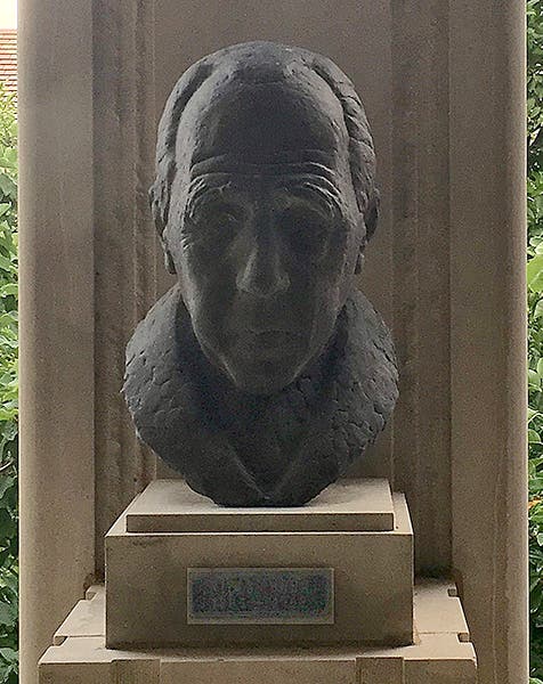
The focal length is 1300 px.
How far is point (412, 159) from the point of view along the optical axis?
260 cm

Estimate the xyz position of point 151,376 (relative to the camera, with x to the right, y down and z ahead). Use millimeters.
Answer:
(-205, 59, 2205)

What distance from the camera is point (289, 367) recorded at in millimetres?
2105

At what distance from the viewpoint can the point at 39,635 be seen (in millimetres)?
2613

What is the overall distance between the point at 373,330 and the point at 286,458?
12.5 inches

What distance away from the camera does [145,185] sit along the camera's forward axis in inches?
104

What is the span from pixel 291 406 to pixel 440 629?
1.46 feet

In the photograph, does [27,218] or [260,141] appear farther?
[27,218]

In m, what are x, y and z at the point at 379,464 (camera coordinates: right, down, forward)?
(0.22, 0.25, 2.60)

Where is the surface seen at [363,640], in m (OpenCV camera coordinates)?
(0.15, 0.48, 2.07)

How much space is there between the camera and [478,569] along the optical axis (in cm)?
256

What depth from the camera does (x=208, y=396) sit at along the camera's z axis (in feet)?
7.23

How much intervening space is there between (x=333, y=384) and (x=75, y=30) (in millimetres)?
961

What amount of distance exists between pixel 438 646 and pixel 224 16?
52.2 inches

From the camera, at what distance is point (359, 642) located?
207 cm

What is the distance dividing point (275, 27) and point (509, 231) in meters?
0.63

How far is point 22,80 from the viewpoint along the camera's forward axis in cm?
265

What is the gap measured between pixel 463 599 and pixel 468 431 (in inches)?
13.0

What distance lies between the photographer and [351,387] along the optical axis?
2191 millimetres

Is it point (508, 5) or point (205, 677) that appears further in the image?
point (508, 5)

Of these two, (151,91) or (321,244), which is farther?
(151,91)
